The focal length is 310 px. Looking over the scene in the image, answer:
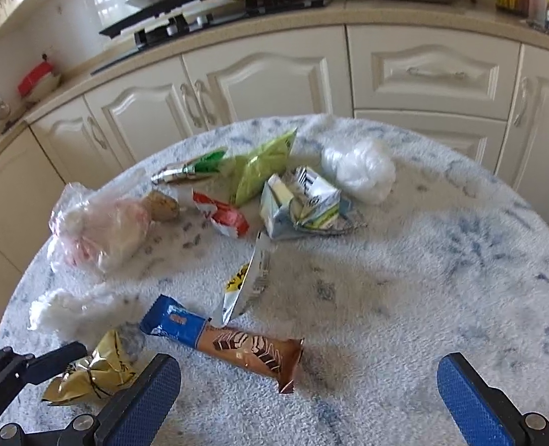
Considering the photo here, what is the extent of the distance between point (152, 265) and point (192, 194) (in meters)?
0.07

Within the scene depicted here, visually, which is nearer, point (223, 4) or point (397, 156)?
point (397, 156)

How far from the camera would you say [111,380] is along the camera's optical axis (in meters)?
0.16

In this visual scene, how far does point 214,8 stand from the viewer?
0.80 m

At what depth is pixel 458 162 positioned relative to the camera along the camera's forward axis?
247 mm

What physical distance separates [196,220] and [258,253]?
8.9cm

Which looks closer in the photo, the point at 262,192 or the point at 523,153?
the point at 262,192

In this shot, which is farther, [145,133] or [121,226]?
[145,133]

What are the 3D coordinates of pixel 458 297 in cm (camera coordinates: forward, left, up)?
(16.2, -11.2, -4.3)

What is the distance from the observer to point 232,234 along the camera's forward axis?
0.734 ft

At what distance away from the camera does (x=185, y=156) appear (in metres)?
0.35

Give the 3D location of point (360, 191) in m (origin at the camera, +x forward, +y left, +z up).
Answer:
(0.212, -0.059, 0.023)

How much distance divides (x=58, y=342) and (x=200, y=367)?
0.494ft

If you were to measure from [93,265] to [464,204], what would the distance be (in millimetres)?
308

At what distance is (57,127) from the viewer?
3.025ft

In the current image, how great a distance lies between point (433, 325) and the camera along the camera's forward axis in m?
0.15

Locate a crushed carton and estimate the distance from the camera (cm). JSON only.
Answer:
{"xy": [304, 207], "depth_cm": 21.7}

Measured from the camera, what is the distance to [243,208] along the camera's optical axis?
26.1 cm
